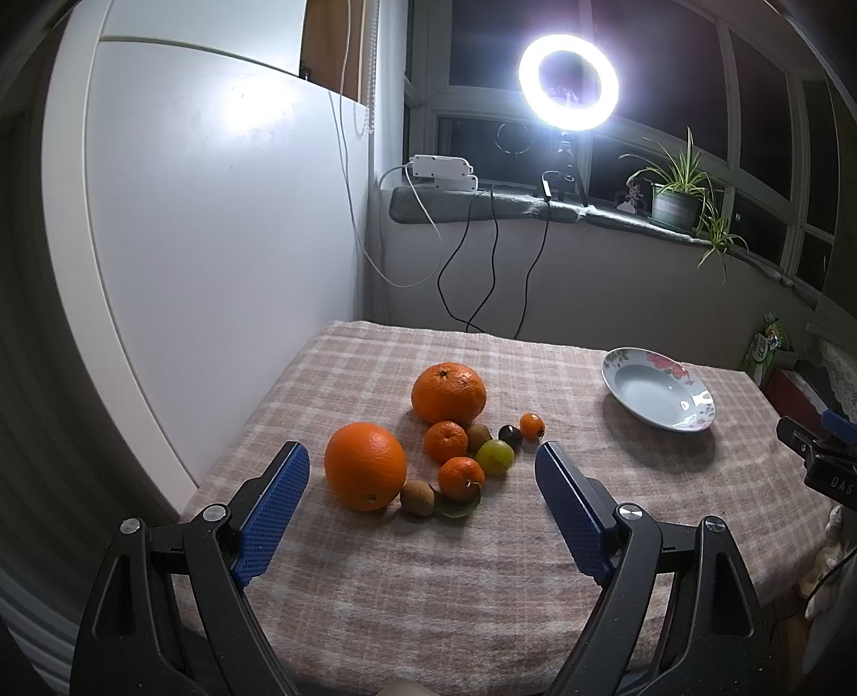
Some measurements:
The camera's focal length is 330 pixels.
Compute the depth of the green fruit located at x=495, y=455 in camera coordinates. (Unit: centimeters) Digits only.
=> 26.5
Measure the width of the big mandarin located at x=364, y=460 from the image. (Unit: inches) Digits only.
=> 2.4
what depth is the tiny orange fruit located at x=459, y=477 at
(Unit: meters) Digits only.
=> 0.238
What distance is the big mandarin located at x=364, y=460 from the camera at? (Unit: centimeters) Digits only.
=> 21.8
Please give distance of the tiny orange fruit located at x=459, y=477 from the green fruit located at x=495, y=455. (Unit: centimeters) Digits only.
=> 4.4
